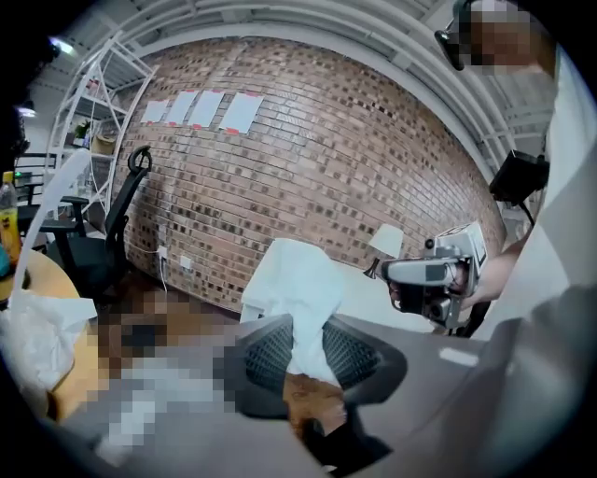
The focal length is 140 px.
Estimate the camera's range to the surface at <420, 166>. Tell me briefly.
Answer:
Approximately 853 mm.
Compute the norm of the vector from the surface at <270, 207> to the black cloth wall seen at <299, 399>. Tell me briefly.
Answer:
I don't see any black cloth wall in this image.
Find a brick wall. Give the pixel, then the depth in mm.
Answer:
<309, 141>, 777 mm
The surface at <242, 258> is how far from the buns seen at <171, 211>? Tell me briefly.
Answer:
I can't tell, because I don't see any buns.
